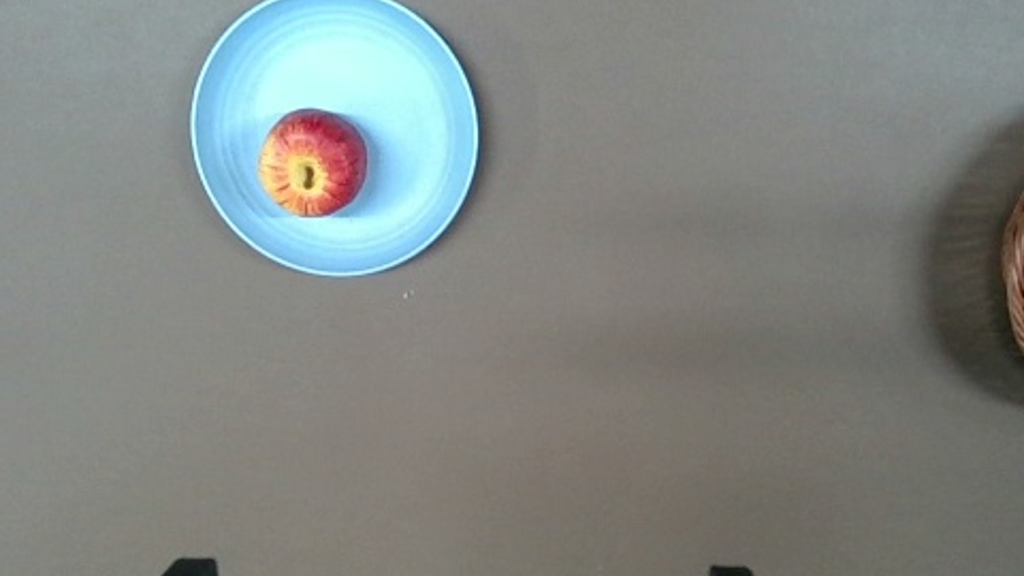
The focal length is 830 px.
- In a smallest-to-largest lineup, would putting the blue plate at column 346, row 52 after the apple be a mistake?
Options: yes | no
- no
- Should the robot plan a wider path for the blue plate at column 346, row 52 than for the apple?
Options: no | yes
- yes
